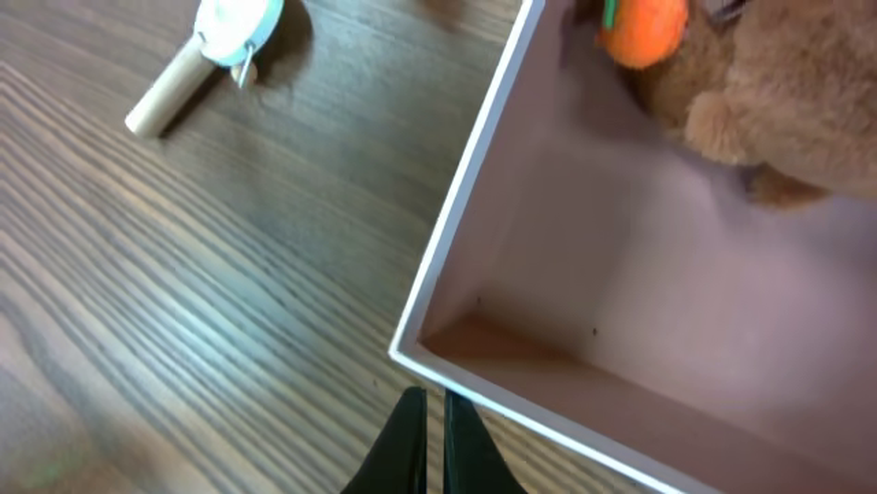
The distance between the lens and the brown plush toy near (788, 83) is 10.7 centimeters.
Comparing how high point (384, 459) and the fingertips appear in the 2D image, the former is lower.
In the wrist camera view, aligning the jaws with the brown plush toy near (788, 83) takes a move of 8.6 centimeters right and 6.2 centimeters up.
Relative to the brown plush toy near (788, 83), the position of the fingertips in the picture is lower.
